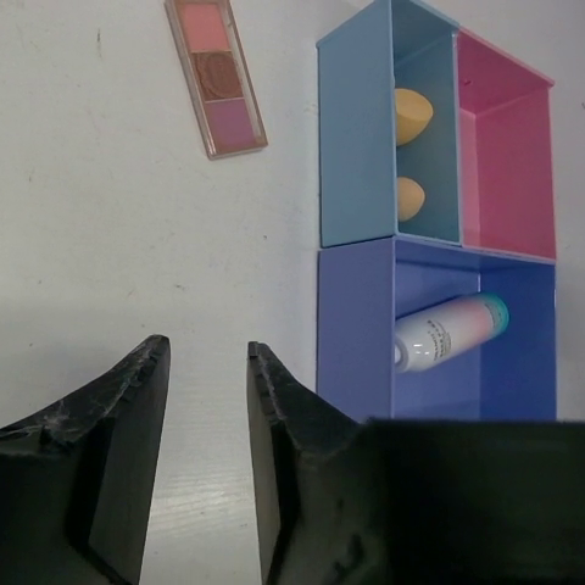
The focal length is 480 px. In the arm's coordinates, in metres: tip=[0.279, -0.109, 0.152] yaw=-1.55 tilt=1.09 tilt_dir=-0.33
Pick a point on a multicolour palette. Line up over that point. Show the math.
Multicolour palette: pixel (201, 23)
Going straight down, the gripper lands at: (74, 347)
Gap right in the picture ≈ 0.068 m
Gap up in the picture ≈ 0.212 m
Picture right, in the arm's axes = (cos(yaw), sin(yaw)) = (cos(-1.55), sin(-1.55)) = (0.021, -1.000)
Picture up, in the arm's axes = (-sin(yaw), cos(yaw)) = (1.000, 0.021)
Move = gap right · picture right + gap up · picture up = 0.068 · (0.021, -1.000) + 0.212 · (1.000, 0.021) = (0.213, -0.064) m
Goal = tip + move = (0.279, -0.109) + (0.213, -0.064) = (0.492, -0.173) m
Distance to move = √(0.213² + (-0.064)²) = 0.222 m
Lined up before the move (within 0.02 m)? 0.222 ≥ 0.02, so no
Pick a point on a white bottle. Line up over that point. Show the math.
White bottle: pixel (436, 334)
Going straight down, the gripper lands at: (74, 347)
Gap right in the picture ≈ 0.260 m
Gap up in the picture ≈ 0.012 m
Picture right, in the arm's axes = (cos(yaw), sin(yaw)) = (cos(-1.55), sin(-1.55)) = (0.021, -1.000)
Picture up, in the arm's axes = (-sin(yaw), cos(yaw)) = (1.000, 0.021)
Move = gap right · picture right + gap up · picture up = 0.260 · (0.021, -1.000) + 0.012 · (1.000, 0.021) = (0.017, -0.260) m
Goal = tip + move = (0.279, -0.109) + (0.017, -0.260) = (0.296, -0.369) m
Distance to move = √(0.017² + (-0.260)²) = 0.261 m
Lined up before the move (within 0.02 m)? 0.261 ≥ 0.02, so no
